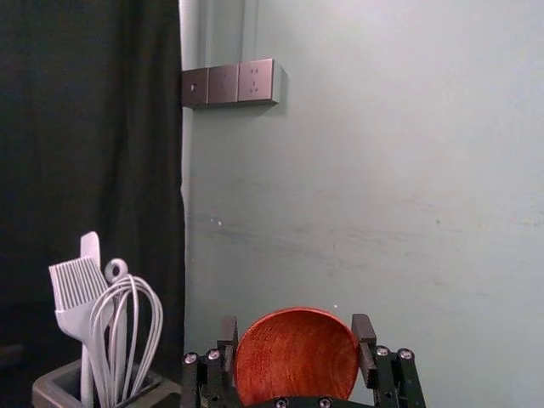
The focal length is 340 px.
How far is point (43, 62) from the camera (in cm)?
67.6
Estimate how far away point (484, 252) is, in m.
0.577
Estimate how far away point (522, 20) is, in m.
0.530
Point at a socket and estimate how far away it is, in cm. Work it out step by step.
Location: (222, 82)
Edges: (222, 103), (223, 65)
Size in the image = sqrt((223 - 222)^2 + (103 - 65)^2) = 38 px
True size: about 8.6 cm
Depth = focal length * true size / size in the image = 340 * 8.6 / 38 = 76.9 cm
